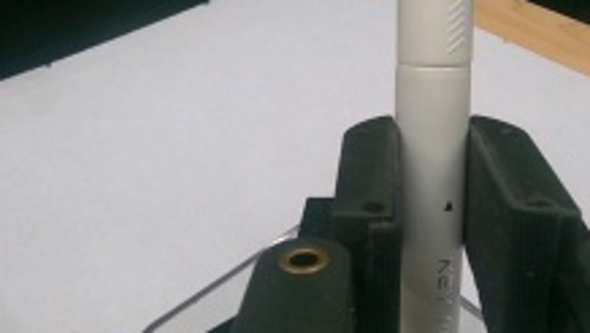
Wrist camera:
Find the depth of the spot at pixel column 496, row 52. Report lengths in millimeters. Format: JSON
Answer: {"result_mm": 398}
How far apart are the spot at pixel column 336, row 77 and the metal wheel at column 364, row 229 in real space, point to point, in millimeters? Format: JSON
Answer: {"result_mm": null}
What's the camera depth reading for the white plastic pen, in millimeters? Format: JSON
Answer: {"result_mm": 86}
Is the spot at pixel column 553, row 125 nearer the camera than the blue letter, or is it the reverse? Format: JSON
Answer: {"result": null}
